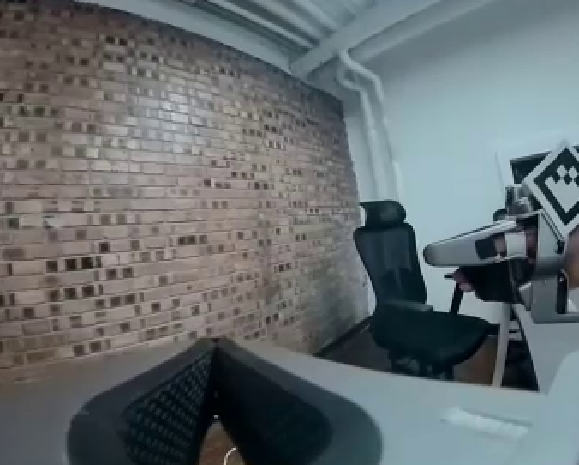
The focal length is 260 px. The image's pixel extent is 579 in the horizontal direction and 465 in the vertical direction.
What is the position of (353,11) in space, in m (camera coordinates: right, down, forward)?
(0.744, -2.039, 2.035)

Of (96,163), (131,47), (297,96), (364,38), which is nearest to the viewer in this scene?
(96,163)

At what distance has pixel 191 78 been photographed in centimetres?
128.9

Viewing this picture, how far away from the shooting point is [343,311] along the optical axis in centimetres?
233.8

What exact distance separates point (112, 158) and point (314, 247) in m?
1.54

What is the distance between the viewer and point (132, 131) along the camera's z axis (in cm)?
101.3

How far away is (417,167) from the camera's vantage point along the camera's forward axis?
226.7cm

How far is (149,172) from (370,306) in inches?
97.68

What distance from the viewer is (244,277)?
4.894 ft

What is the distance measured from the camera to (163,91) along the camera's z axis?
1.15 meters

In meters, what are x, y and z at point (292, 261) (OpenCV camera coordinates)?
(0.021, 0.203, 1.836)

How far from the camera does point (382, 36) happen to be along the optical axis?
1.81 metres

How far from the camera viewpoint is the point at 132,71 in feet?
3.31

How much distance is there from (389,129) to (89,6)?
237.8cm

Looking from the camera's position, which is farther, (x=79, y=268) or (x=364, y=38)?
(x=364, y=38)

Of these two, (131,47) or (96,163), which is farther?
(131,47)

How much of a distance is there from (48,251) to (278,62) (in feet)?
7.05

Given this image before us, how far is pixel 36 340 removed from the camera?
2.143 ft

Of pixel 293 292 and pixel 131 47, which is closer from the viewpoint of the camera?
pixel 131 47

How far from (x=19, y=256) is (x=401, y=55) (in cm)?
319.1

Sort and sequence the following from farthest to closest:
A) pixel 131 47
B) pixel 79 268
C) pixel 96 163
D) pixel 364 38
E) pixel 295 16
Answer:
pixel 364 38
pixel 295 16
pixel 131 47
pixel 96 163
pixel 79 268

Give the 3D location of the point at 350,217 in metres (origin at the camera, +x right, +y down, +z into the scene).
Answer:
(0.584, -0.143, 2.551)

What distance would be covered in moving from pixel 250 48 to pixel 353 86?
3.323 ft
